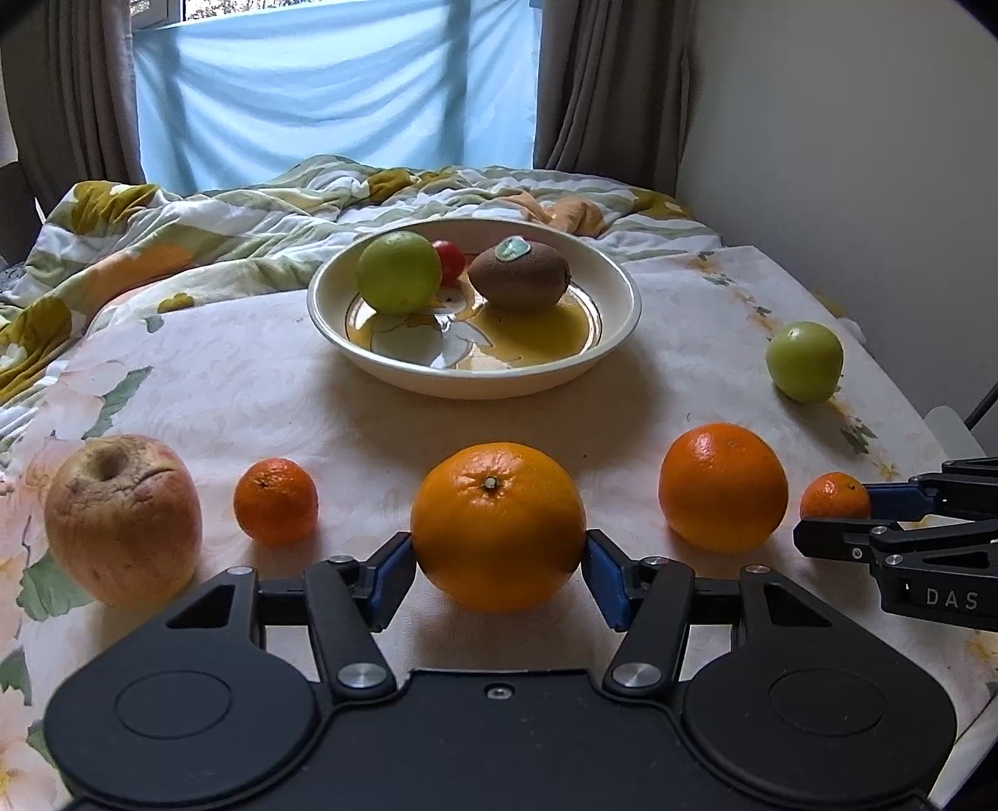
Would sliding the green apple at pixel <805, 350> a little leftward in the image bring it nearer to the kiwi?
Yes.
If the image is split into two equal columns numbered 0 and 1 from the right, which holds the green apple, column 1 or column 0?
Column 0.
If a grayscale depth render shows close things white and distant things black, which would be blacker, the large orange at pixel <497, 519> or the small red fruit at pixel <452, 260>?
The small red fruit.
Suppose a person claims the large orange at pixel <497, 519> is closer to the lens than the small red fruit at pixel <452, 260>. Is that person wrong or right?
Right.
